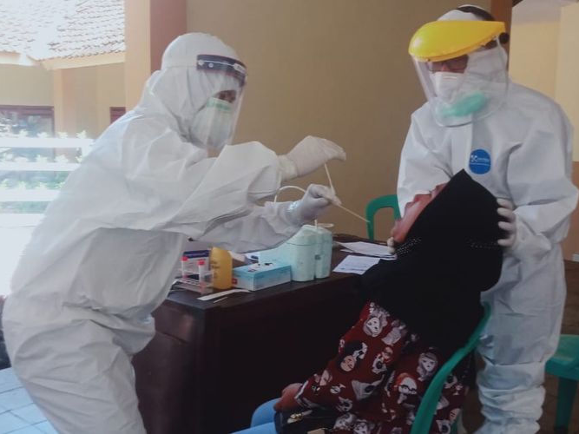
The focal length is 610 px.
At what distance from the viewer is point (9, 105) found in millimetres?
7692

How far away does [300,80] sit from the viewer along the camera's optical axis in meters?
3.19

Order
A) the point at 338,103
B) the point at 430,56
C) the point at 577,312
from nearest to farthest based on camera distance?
1. the point at 430,56
2. the point at 338,103
3. the point at 577,312

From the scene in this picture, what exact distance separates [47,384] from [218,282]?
27.2 inches

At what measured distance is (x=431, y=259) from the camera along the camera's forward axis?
1.29 metres

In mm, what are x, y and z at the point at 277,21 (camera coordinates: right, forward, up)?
(-61, 3037, 974)

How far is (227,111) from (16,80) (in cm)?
713

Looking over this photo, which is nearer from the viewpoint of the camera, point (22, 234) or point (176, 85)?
point (176, 85)

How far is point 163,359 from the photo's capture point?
182 cm

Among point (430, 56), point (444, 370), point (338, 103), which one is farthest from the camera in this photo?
point (338, 103)

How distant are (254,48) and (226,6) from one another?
24 centimetres

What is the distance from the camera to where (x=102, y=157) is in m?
1.37

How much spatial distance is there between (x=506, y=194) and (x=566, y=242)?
15.6 feet

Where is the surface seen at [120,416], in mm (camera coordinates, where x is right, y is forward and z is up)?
(-375, 1348, -442)

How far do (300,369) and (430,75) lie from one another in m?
1.10

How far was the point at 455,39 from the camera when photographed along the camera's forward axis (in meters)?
1.47

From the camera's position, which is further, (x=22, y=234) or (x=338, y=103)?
(x=22, y=234)

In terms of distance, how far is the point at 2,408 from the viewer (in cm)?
259

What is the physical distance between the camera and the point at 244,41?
114 inches

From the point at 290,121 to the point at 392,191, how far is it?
99 cm

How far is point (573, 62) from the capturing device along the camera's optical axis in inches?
231

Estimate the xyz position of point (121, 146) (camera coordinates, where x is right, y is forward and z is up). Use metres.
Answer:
(-0.37, 1.35, 0.16)
